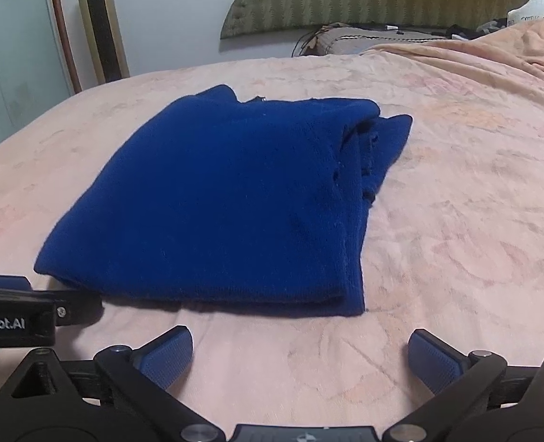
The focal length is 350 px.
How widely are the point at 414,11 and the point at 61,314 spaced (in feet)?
5.152

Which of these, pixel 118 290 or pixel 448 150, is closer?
pixel 118 290

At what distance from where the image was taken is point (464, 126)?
0.315m

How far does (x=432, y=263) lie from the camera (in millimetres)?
183

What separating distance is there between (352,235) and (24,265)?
10.00 inches

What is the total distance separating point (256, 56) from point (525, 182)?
4.496 ft

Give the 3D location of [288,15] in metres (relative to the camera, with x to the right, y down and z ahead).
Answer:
(0.048, -0.831, 1.261)

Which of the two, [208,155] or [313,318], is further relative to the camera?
[208,155]

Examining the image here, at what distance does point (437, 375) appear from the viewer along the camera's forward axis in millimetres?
99

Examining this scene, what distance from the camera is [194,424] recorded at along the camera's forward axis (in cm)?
5.8

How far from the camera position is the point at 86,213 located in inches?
8.63

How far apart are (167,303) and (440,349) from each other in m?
0.145

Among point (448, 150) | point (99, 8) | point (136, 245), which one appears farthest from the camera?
point (99, 8)

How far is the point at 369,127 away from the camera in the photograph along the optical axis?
275 millimetres

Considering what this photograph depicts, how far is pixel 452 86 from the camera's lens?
0.427m

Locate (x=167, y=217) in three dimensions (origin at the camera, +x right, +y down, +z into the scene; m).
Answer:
(-0.064, -0.003, 0.209)

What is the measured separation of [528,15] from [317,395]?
0.878 m

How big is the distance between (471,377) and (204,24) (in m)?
1.545

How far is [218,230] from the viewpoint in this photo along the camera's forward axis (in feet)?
0.647

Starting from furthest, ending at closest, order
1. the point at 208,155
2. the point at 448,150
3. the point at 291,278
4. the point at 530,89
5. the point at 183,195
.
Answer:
the point at 530,89, the point at 448,150, the point at 208,155, the point at 183,195, the point at 291,278

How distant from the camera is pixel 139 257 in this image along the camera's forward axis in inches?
7.46

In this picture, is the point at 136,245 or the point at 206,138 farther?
the point at 206,138

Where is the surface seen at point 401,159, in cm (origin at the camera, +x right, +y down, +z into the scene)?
(10.7, -5.2, 27.8)
